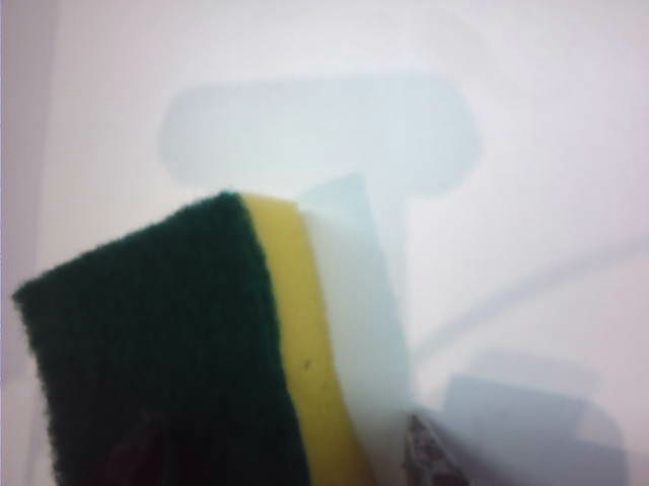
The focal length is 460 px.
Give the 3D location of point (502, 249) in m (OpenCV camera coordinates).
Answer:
(0.036, 0.002, 0.098)

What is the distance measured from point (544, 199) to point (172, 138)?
10.1cm

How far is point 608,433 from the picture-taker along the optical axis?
8.9 centimetres

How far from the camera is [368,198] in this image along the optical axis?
0.362 ft

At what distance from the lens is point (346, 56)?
0.12 m

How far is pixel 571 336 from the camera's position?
9.2cm

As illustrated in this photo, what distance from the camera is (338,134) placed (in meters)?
0.11

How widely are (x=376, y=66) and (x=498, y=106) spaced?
0.03 metres

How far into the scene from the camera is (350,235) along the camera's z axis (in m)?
0.11

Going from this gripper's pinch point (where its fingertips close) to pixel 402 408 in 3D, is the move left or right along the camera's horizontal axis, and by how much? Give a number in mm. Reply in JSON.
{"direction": "right", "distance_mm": 25}

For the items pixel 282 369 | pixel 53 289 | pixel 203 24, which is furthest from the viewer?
pixel 203 24

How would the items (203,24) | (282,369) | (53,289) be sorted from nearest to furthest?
(282,369)
(53,289)
(203,24)

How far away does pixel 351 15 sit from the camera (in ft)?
0.38

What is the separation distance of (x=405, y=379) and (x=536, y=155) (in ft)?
0.18

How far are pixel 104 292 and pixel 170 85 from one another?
0.07 m

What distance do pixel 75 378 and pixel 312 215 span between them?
0.07 m

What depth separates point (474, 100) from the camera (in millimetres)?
102

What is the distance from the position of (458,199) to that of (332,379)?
0.05 m

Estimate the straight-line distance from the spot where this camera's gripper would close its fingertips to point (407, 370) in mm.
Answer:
29

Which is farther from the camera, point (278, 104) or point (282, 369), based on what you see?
point (278, 104)

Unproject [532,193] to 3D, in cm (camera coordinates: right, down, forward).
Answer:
(4.2, -1.0, 9.6)

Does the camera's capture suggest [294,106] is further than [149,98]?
No

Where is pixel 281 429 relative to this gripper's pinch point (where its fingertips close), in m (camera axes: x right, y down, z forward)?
(0.000, -0.003, -0.011)

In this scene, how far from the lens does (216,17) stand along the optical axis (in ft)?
0.43

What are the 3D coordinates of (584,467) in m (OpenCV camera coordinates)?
(0.050, 0.044, 0.090)
